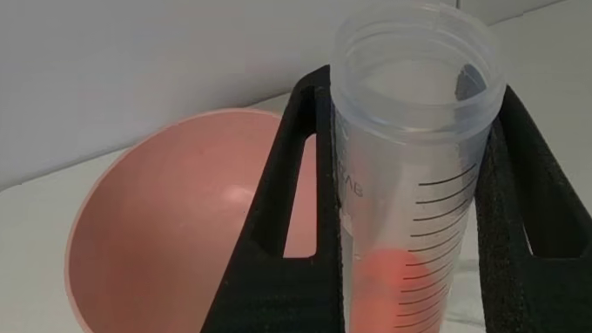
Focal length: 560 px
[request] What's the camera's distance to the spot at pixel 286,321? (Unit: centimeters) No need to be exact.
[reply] 7 cm
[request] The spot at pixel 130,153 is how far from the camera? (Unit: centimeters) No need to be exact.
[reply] 34 cm
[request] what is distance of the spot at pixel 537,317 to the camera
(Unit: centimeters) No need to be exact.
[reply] 7 cm
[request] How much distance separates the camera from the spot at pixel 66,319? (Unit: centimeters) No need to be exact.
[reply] 37 cm
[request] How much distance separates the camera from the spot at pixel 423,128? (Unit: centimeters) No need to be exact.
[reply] 9 cm
